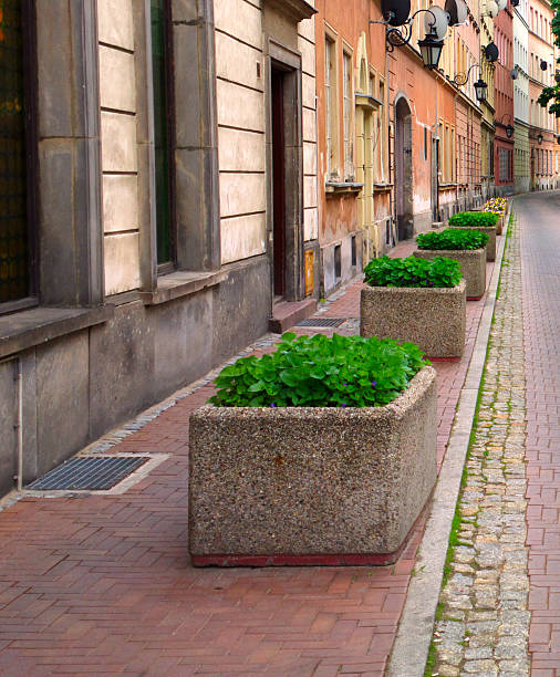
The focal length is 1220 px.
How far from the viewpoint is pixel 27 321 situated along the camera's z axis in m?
7.01

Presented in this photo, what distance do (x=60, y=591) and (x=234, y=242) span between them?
23.4ft

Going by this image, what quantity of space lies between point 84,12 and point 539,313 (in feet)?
29.1

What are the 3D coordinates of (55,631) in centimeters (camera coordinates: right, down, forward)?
(-82, 108, 446)

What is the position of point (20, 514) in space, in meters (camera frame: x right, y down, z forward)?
(-1.32, 0.90, 6.16)

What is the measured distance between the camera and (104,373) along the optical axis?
791 centimetres

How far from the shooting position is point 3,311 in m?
7.13

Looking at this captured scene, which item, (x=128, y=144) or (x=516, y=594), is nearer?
(x=516, y=594)

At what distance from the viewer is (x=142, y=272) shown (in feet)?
28.9

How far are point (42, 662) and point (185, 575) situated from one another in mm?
1029

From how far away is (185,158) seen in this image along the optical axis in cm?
1054

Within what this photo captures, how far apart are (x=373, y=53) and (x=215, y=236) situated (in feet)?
44.0

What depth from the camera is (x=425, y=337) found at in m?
11.0

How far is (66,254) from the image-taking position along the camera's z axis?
7.60 m

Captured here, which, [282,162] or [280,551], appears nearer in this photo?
[280,551]

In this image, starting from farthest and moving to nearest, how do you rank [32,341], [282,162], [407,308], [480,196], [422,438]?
1. [480,196]
2. [282,162]
3. [407,308]
4. [32,341]
5. [422,438]

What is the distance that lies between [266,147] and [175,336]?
14.2 ft

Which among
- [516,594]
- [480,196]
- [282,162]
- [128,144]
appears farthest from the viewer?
[480,196]

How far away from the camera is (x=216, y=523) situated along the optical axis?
5.14 m

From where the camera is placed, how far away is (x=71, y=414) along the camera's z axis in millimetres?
7348

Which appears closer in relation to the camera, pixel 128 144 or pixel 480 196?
pixel 128 144

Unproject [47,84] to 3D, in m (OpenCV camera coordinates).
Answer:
(-1.44, -1.57, 7.53)

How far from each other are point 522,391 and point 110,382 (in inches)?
136
